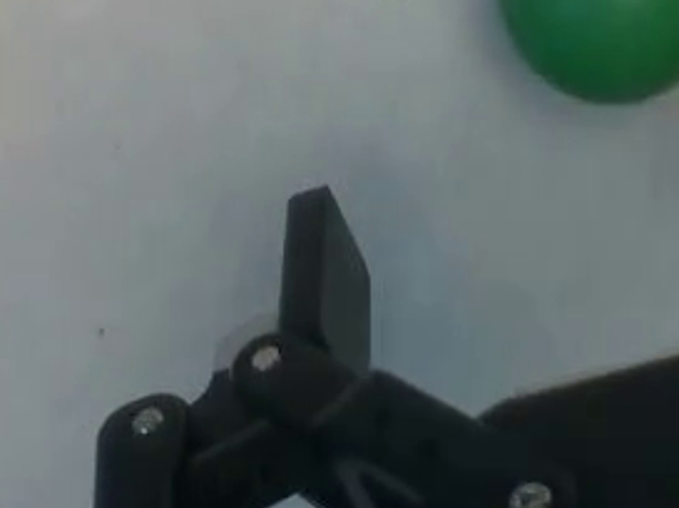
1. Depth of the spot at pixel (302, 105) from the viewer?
It's 334 millimetres away.
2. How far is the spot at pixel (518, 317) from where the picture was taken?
Around 362 millimetres.
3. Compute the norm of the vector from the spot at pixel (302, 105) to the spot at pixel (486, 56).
Just about 42 millimetres.
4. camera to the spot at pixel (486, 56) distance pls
323 millimetres.
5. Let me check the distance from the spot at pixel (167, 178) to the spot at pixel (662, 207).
Straight line: 112 millimetres.
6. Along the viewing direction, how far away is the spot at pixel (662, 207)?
The spot at pixel (662, 207) sits about 341 millimetres away.
